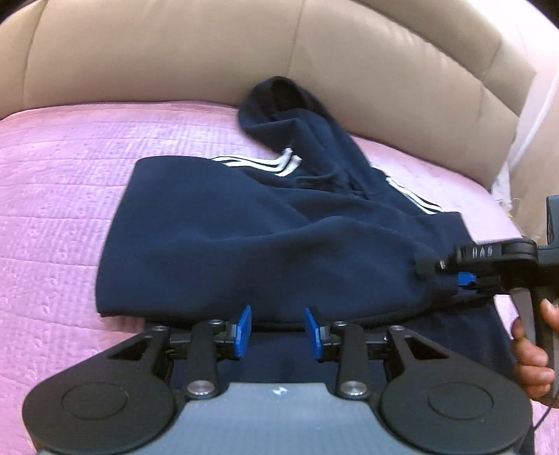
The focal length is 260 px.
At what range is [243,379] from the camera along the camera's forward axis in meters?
0.160

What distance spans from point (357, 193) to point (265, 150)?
0.532ft

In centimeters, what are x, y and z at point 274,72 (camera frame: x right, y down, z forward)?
(-1.6, -35.9, 45.4)

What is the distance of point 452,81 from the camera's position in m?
0.513

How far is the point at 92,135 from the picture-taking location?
32.6cm

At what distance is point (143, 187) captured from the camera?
7.32 inches

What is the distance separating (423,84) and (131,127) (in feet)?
2.216

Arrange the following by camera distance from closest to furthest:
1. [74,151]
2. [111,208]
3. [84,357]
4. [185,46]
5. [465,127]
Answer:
[84,357] → [111,208] → [74,151] → [185,46] → [465,127]

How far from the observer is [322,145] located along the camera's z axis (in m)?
0.405

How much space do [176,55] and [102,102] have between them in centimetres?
20.2

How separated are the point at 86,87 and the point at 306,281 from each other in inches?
24.17

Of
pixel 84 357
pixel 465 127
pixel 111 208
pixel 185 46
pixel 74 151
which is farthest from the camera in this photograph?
pixel 465 127

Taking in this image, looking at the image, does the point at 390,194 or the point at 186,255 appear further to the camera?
the point at 390,194

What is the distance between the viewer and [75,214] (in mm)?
224

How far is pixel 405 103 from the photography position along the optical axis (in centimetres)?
53.8

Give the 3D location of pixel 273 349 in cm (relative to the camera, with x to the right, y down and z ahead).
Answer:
(-0.6, 7.2, 17.8)

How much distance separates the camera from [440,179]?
1.977 feet

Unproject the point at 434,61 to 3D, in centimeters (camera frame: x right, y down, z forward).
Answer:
(40.8, -49.5, 47.8)

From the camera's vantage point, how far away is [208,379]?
2.51 inches

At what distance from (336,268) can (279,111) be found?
1.199ft

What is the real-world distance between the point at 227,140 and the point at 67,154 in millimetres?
267

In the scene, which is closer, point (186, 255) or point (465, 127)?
point (186, 255)

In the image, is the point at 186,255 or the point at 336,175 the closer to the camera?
the point at 186,255
